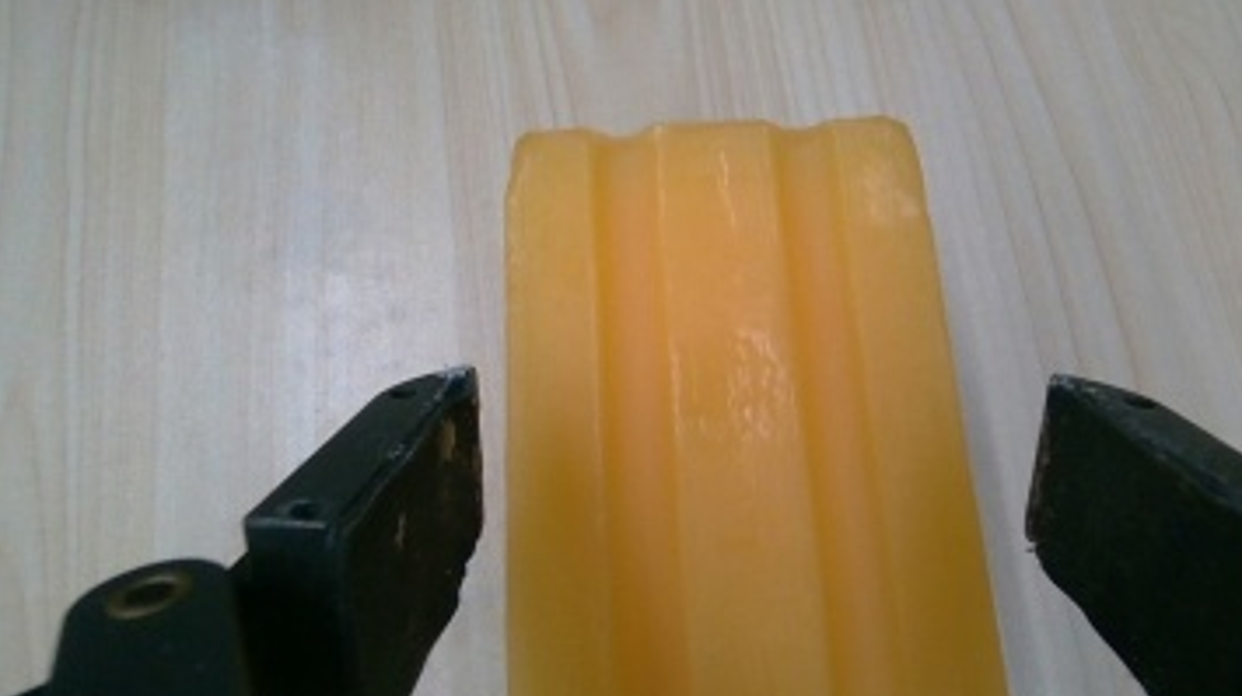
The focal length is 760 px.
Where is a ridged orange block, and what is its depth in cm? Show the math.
Location: (750, 620)
Opposite edges: (510, 457), (965, 445)
Span in the image = sqrt((965 - 510)**2 + (457 - 445)**2) = 455 px
Real span ~ 6.9 cm
Depth = focal length * real span / span in the image = 760 * 6.9 / 455 = 11.5 cm
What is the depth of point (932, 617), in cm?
10.8
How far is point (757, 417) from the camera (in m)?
0.116
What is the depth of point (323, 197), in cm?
22.1
